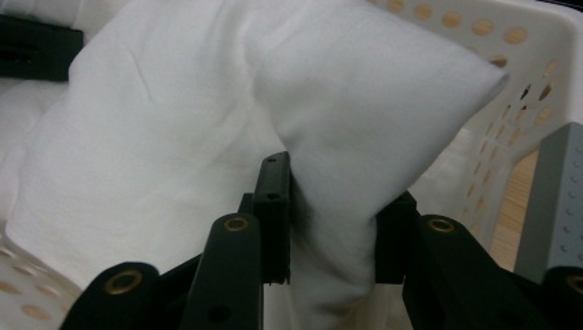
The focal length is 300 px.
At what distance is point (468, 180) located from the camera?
6.78 inches

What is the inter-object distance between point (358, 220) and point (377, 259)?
12 mm

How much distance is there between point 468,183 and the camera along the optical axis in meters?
0.171

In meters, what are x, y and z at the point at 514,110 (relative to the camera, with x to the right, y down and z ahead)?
(0.114, -0.027, 0.151)

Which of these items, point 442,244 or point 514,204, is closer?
point 442,244

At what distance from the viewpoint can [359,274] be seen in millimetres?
80

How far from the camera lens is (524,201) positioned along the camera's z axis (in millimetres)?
173

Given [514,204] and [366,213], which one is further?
[514,204]

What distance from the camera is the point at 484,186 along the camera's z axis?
15.2 cm

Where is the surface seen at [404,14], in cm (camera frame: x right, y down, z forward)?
(6.2, -8.2, 16.1)

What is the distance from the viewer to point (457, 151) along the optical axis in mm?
189

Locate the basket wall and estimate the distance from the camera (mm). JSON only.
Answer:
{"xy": [550, 48], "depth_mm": 135}

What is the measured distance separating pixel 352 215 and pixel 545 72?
128mm

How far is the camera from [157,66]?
0.413 ft

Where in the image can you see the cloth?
(330, 206)

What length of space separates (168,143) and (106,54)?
5.3 centimetres

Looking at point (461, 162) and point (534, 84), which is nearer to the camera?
point (534, 84)

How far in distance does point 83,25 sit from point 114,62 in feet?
0.133

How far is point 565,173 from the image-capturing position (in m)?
0.092
